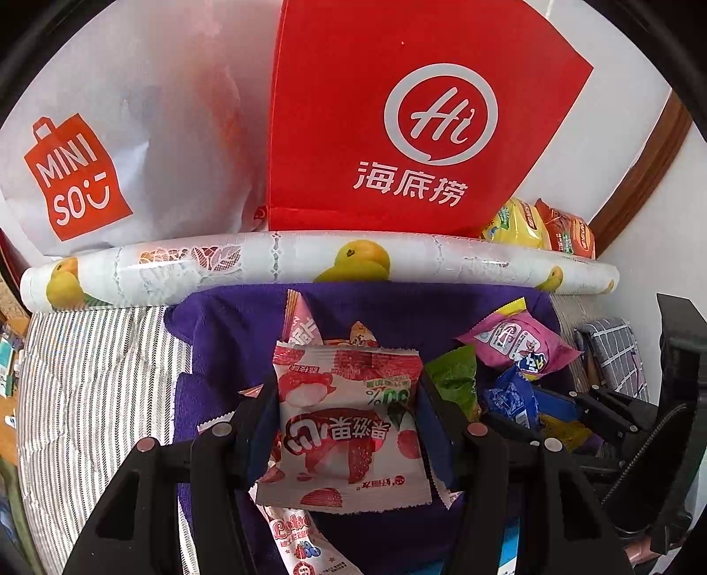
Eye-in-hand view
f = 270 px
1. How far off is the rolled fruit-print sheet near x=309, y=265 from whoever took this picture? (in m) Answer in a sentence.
From the viewpoint of this photo, the rolled fruit-print sheet near x=309, y=265 is 0.180 m away.
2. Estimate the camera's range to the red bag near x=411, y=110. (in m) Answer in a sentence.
Along the camera's viewing axis, the red bag near x=411, y=110 is 0.138 m out.
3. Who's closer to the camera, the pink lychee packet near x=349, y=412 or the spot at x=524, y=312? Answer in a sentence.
In this photo, of the pink lychee packet near x=349, y=412 and the spot at x=524, y=312, the one closer to the camera is the pink lychee packet near x=349, y=412.
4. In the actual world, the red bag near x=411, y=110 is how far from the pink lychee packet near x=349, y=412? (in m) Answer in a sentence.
The direct distance between the red bag near x=411, y=110 and the pink lychee packet near x=349, y=412 works out to 0.176 m.
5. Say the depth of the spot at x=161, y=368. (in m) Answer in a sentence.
The spot at x=161, y=368 is at a depth of 0.170 m.
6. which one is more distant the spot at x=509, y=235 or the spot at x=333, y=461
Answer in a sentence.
Comparing the spot at x=333, y=461 and the spot at x=509, y=235, the more distant object is the spot at x=509, y=235.
